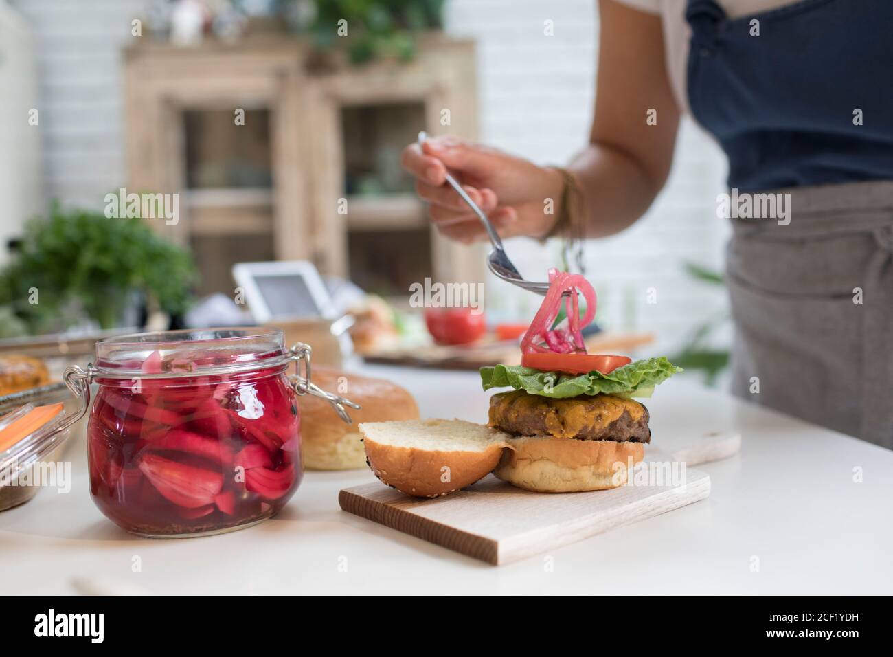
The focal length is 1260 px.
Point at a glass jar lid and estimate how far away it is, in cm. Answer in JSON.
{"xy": [190, 353], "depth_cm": 70.9}
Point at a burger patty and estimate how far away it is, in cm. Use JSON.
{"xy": [571, 416], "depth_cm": 73.9}
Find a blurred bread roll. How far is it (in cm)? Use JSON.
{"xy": [338, 433], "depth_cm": 87.6}
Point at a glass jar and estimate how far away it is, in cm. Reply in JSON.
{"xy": [195, 429], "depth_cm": 69.4}
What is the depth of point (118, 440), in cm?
69.9
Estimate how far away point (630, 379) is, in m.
0.740
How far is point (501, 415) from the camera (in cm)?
77.8
